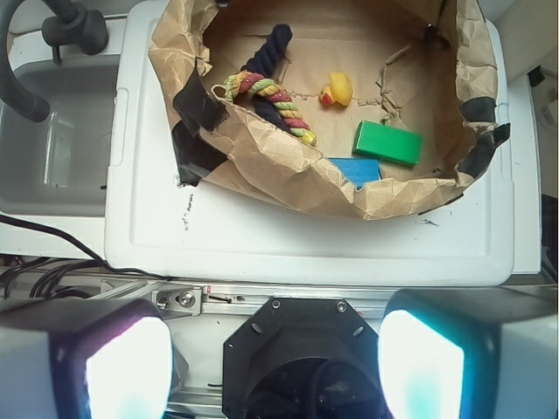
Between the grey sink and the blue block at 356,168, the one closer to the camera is the blue block.
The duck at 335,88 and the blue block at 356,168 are 0.079 meters apart.
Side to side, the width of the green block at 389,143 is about 0.034 meters.
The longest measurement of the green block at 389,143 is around 0.064 meters.
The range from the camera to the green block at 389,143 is 0.272 meters.
